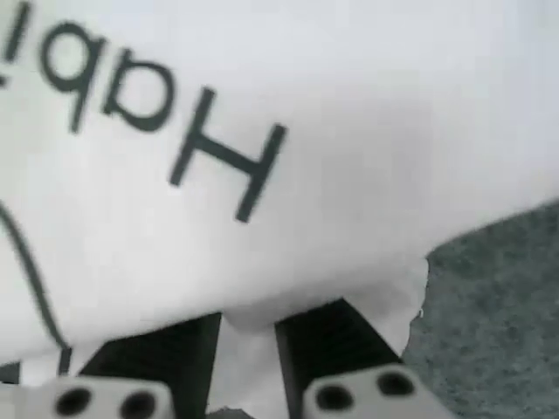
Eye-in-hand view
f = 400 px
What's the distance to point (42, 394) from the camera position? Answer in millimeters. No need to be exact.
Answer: 72 millimeters, roughly.
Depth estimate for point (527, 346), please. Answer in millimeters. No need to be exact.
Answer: Its depth is about 152 millimeters.
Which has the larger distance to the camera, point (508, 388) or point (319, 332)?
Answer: That would be point (508, 388).
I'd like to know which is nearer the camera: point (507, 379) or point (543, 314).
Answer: Point (543, 314), I think.
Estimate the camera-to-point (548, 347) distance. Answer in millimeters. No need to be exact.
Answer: Maybe 150 millimeters.
